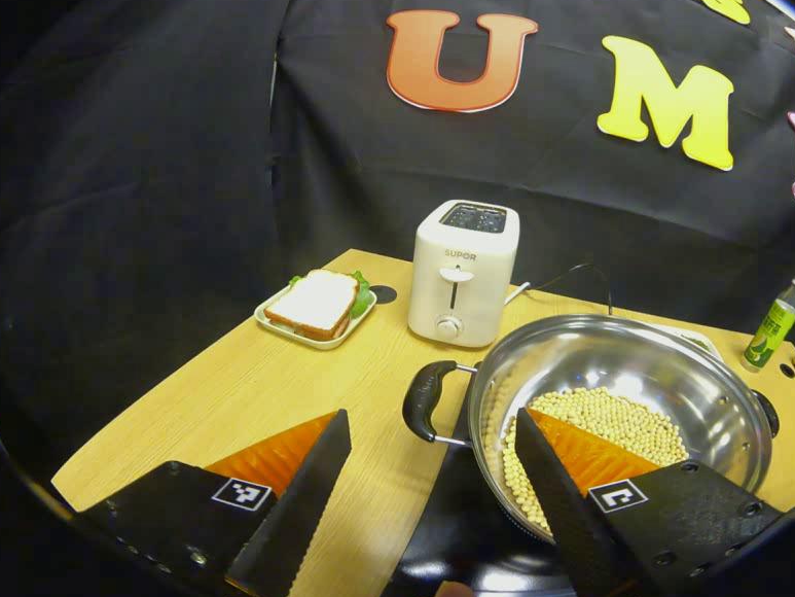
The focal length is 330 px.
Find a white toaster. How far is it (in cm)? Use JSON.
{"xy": [466, 245], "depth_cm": 36.2}
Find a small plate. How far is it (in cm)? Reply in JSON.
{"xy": [283, 330], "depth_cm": 37.2}
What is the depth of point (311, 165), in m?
0.66
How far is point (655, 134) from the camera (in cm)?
52.5
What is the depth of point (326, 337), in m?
0.37
